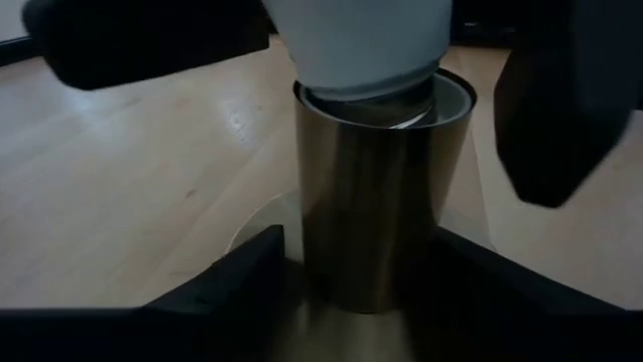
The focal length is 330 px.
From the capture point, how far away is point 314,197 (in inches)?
3.39

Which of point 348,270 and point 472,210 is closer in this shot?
point 348,270

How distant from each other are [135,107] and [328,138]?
0.244 m

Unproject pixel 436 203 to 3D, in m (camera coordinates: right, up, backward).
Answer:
(0.029, -0.005, -0.084)

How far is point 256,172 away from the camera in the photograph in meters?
0.181

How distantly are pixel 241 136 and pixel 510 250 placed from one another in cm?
16.6

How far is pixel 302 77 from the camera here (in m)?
0.070

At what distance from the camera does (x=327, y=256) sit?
9.8cm

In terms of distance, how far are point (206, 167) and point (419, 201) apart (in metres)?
0.141

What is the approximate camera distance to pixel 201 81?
0.299 m

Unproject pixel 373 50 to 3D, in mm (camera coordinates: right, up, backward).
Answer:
(9, 24, -58)

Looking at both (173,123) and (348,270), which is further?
(173,123)

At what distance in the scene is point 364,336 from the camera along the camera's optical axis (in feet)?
0.341

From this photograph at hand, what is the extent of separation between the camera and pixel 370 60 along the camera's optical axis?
6.0cm

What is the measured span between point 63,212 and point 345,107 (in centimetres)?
16.0

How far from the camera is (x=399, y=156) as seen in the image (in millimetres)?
69

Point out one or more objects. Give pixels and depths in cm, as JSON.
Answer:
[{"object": "shiny metal socket", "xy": [382, 191], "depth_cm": 7.5}]

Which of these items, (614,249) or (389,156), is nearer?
(389,156)
